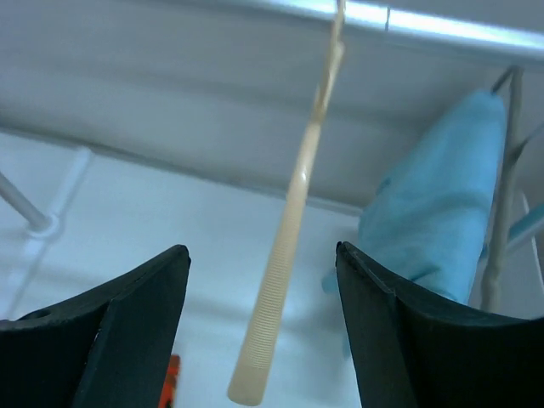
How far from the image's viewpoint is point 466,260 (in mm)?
269

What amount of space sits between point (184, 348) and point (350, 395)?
0.277 m

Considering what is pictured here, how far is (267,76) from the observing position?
1.604 feet

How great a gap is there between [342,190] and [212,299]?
12.88 inches

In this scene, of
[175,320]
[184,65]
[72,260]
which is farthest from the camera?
[72,260]

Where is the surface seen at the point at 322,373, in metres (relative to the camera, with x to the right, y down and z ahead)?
(0.079, 0.271, 0.542)

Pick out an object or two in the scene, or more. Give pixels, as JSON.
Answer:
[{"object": "hanger", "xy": [285, 273]}]

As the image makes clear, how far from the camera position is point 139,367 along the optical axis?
9.5 centimetres

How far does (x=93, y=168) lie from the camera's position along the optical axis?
70.7cm

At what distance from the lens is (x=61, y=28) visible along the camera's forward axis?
0.501m

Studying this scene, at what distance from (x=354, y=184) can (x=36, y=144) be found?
687 millimetres

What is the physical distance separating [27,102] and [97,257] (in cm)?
35.8

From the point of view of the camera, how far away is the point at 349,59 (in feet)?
1.433

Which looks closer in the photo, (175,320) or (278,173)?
(175,320)

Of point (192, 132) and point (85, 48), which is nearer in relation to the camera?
point (85, 48)

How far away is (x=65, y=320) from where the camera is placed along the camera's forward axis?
6.6 centimetres

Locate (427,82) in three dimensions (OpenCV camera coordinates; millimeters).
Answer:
(202, -163, 439)

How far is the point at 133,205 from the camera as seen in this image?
67.1 centimetres
